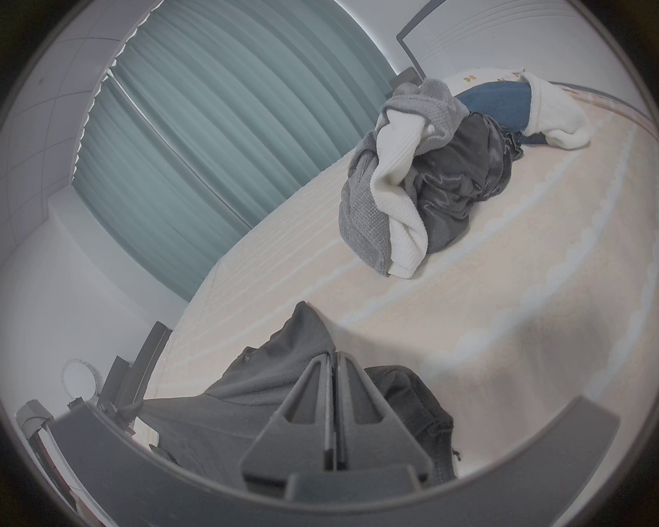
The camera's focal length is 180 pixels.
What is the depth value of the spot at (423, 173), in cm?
13.6cm.
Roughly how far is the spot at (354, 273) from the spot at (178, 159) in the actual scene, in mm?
1799mm.
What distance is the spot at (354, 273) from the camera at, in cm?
21.7cm.
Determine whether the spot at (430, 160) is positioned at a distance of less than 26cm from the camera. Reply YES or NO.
YES.
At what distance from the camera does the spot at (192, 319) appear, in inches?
25.9in.
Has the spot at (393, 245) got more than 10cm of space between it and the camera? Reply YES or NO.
YES.
